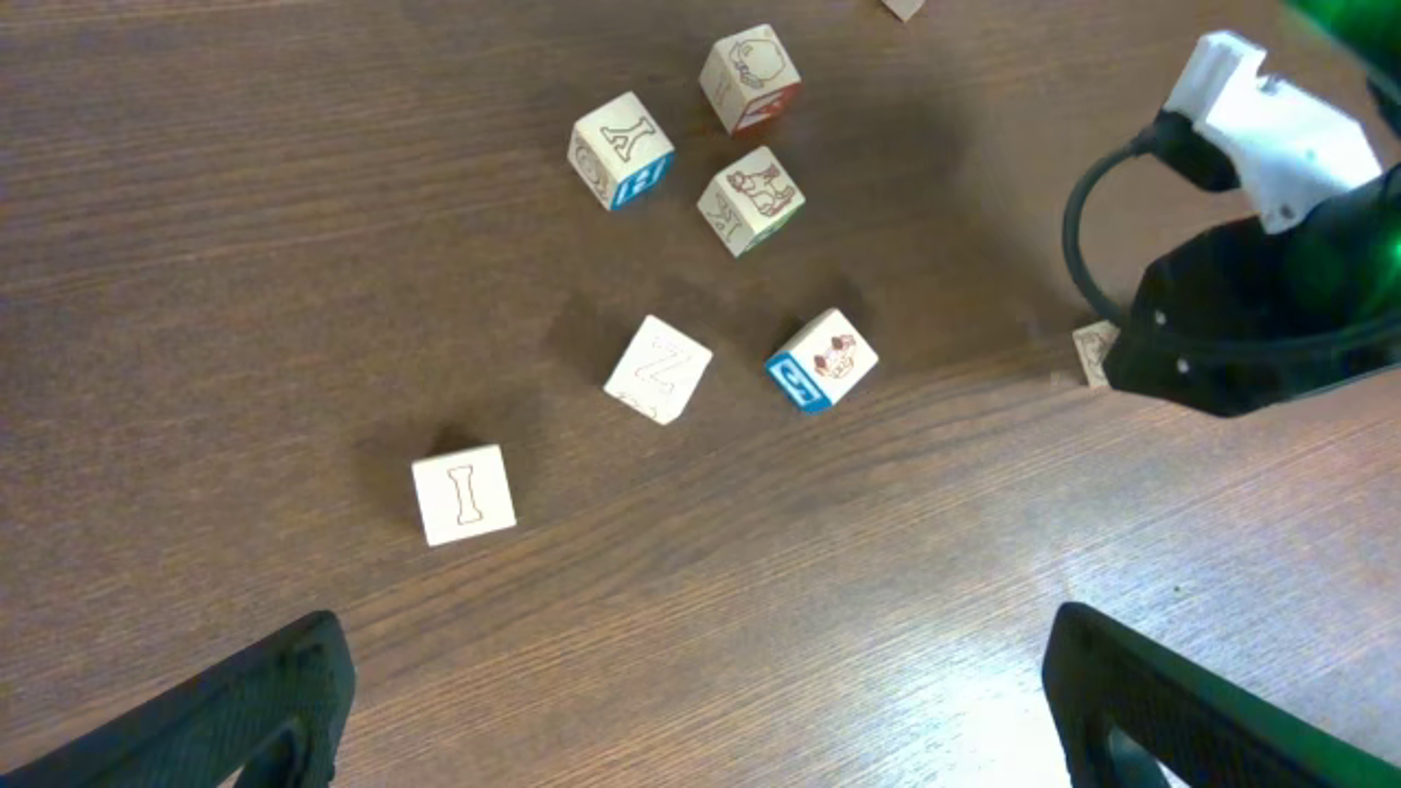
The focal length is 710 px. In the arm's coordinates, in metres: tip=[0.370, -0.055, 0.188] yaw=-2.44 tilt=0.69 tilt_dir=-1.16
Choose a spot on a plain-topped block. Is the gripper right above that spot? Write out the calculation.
Plain-topped block: pixel (460, 480)
Spot straight below the gripper: (581, 576)
Offset right in the picture ~ -0.045 m
Offset up in the picture ~ 0.034 m
Picture right, in the arm's axes = (cos(yaw), sin(yaw)) = (cos(-2.44), sin(-2.44)) = (-0.764, -0.645)
Picture up, in the arm's axes = (-sin(yaw), cos(yaw)) = (0.645, -0.764)
Move = offset right * picture right + offset up * picture up = -0.045 * (-0.764, -0.645) + 0.034 * (0.645, -0.764) = (0.056, 0.003) m
Goal = tip + move = (0.370, -0.055) + (0.056, 0.003) = (0.426, -0.052) m
Length of the move = sqrt(0.056**2 + 0.003**2) = 0.056 m
Lined up (within 0.02 m)? 0.056 >= 0.02, so no
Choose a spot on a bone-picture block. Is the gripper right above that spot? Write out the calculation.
Bone-picture block: pixel (751, 84)
Spot straight below the gripper: (581, 576)
Offset right in the picture ~ 0.062 m
Offset up in the picture ~ 0.210 m
Picture right, in the arm's axes = (cos(yaw), sin(yaw)) = (cos(-2.44), sin(-2.44)) = (-0.764, -0.645)
Picture up, in the arm's axes = (-sin(yaw), cos(yaw)) = (0.645, -0.764)
Move = offset right * picture right + offset up * picture up = 0.062 * (-0.764, -0.645) + 0.210 * (0.645, -0.764) = (0.088, -0.200) m
Goal = tip + move = (0.370, -0.055) + (0.088, -0.200) = (0.458, -0.255) m
Length of the move = sqrt(0.088**2 + (-0.200)**2) = 0.219 m
Lined up (within 0.02 m)? 0.219 >= 0.02, so no
